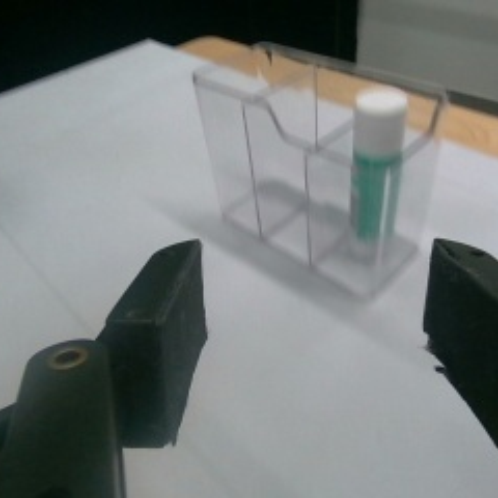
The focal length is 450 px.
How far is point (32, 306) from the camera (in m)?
0.27
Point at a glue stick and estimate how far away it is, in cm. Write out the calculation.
Position in the image: (380, 100)
Edges: (367, 243), (383, 89)
Size in the image = √((383 - 367)² + (243 - 89)²) = 155 px
True size ≈ 8.5 cm
Distance from the camera = focal length × true size / size in the image = 450 × 8.5 / 155 = 24.7 cm
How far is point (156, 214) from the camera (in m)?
0.33
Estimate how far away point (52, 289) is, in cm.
28.2
